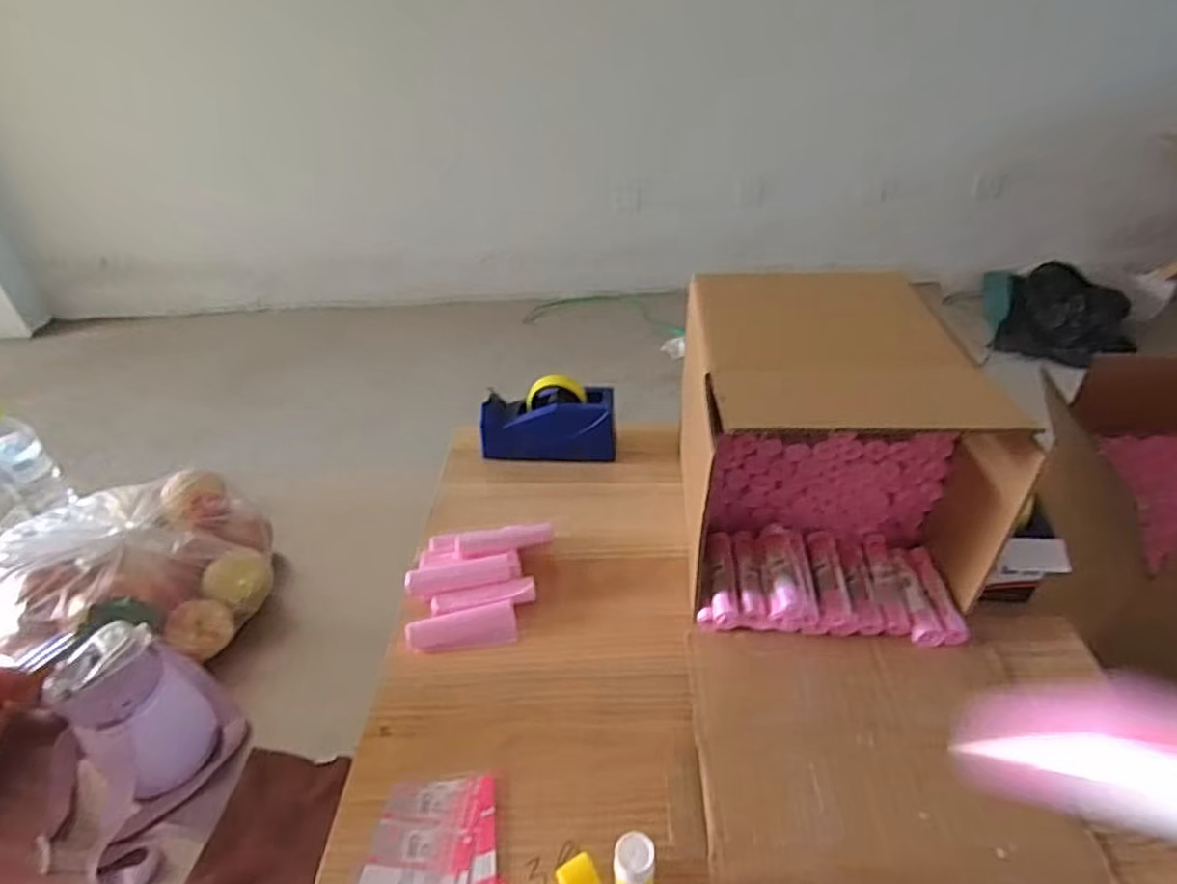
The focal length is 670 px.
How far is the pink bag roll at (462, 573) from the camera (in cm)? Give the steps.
Opposite edges: (405, 587), (518, 562)
True size ≈ 13.7 cm
Size in the image = √((518 − 405)² + (587 − 562)²) = 116 px
Distance = focal length × true size / size in the image = 670 × 13.7 / 116 = 79.1 cm
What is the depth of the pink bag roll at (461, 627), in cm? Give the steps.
Opposite edges: (406, 643), (517, 619)
True size ≈ 12.9 cm
Size in the image = √((517 − 406)² + (643 − 619)²) = 114 px
Distance = focal length × true size / size in the image = 670 × 12.9 / 114 = 75.8 cm
